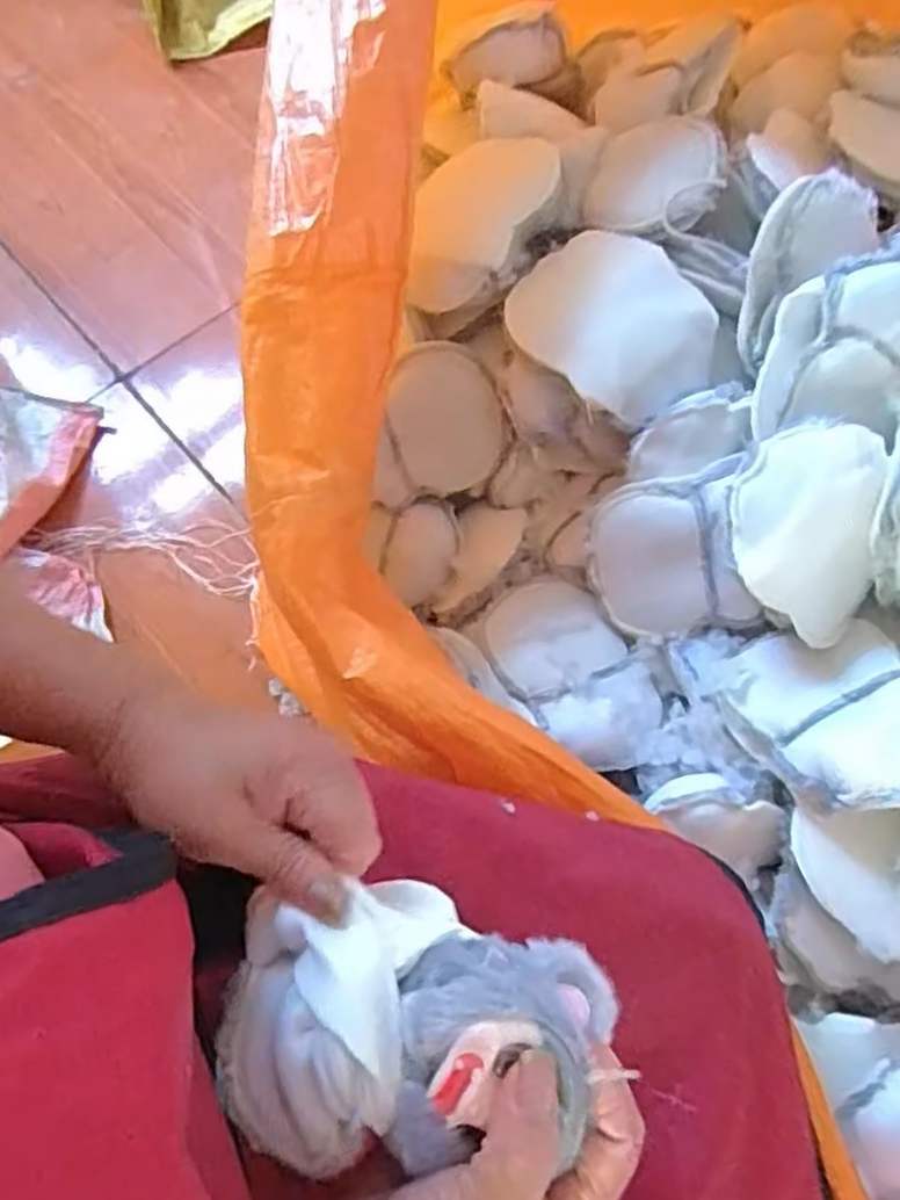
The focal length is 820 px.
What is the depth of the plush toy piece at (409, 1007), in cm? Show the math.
Endpoints: (217, 1029), (615, 1029)
Physical span ≈ 14.8 cm
Span in pixels = 615 − 217 = 398 px
Depth = focal length × physical span ÷ span in pixels = 820 × 14.8 ÷ 398 = 30.5 cm
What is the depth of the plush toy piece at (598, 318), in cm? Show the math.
Endpoints: (547, 255), (687, 396)
Physical span ≈ 17.4 cm
Span in pixels = √((687 − 547)² + (396 − 255)²) = 199 px
Depth = focal length × physical span ÷ span in pixels = 820 × 17.4 ÷ 199 = 71.7 cm
